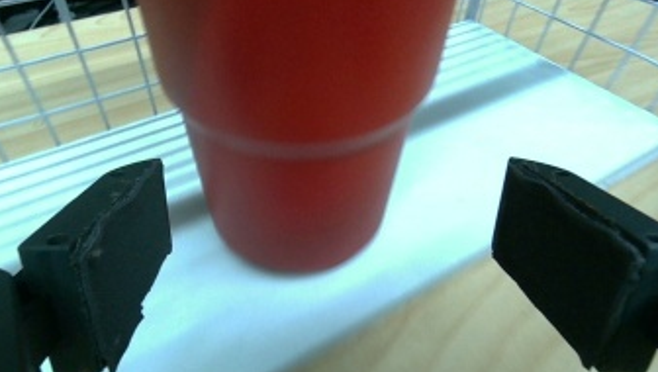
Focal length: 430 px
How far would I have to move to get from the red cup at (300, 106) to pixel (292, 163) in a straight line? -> 2.0 centimeters.
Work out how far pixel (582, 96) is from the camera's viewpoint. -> 26.6 centimeters.
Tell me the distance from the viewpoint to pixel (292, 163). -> 11.1 centimeters.
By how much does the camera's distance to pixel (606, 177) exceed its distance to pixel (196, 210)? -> 3.7 centimeters.
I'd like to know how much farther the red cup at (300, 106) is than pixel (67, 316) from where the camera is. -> 2.8 centimeters.
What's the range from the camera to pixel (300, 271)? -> 15.8 centimeters.
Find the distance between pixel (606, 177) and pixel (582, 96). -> 7.1 centimeters.
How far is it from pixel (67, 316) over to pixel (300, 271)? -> 9.8 centimeters.
